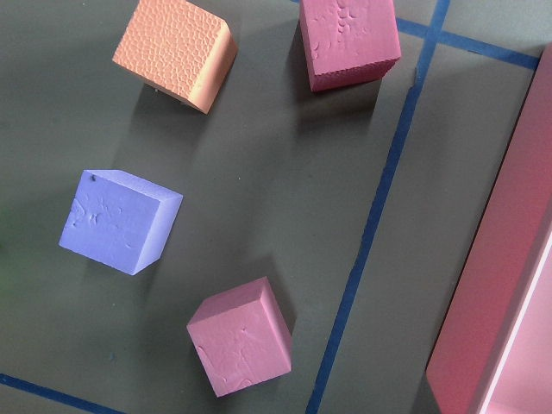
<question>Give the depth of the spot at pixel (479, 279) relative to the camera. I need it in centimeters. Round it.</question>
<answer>Roughly 30 cm.</answer>
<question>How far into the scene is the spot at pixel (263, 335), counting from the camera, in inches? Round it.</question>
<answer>Roughly 12 in.</answer>
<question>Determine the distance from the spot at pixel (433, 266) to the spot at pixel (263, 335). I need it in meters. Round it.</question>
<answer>Roughly 0.16 m.</answer>
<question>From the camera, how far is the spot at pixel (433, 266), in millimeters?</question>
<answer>Roughly 339 mm.</answer>
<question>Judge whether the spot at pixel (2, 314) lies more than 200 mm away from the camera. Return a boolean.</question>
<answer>True</answer>
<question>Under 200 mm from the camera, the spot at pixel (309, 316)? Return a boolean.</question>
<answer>False</answer>
